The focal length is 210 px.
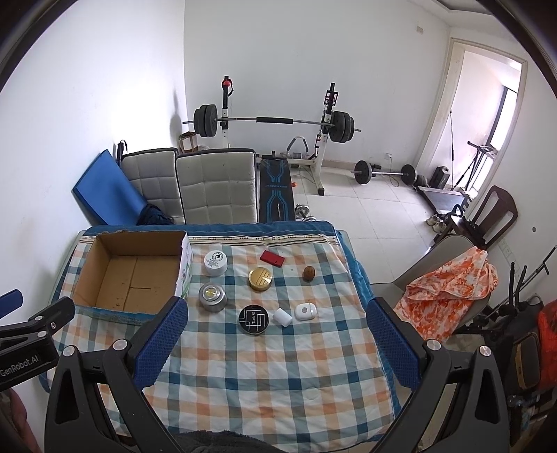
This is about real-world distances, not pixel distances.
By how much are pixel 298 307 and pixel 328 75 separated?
7.206 feet

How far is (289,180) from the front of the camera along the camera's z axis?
194.9 cm

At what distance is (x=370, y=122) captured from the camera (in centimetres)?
209.1

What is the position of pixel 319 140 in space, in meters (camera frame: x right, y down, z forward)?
(0.460, -1.005, 2.064)

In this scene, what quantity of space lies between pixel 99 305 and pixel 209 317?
37.7cm

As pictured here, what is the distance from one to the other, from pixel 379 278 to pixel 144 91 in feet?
7.339

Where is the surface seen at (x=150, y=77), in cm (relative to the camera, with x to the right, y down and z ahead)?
(-92.6, -117.1, 104.1)

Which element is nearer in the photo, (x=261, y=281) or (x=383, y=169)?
(x=261, y=281)

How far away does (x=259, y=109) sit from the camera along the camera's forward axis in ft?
6.360

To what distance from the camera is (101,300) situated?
1.573 ft

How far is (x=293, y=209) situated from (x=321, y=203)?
424mm

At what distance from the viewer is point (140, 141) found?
3.836 ft

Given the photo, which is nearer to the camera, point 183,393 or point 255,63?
point 183,393

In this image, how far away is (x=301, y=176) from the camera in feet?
7.743

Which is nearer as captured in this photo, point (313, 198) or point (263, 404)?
point (263, 404)

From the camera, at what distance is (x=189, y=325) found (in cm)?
48.9

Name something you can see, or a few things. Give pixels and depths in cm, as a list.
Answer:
- gold tin (260, 278): 58.4 cm
- silver tin (212, 297): 51.0 cm
- white case (305, 311): 53.2 cm
- black tin (253, 319): 50.2 cm
- cardboard box (104, 251): 55.1 cm
- small white cylinder (282, 317): 51.4 cm

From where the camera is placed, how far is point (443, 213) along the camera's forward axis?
208.3cm
